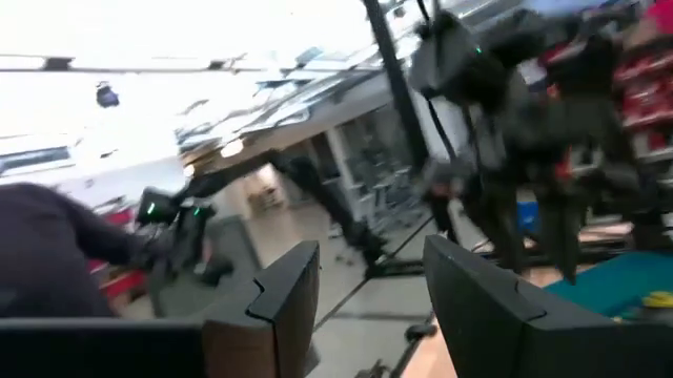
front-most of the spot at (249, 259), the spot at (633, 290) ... spot at (633, 290)
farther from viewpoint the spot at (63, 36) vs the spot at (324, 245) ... spot at (324, 245)
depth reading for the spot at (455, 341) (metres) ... 0.08
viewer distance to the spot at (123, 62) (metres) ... 3.44
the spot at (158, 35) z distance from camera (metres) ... 3.39
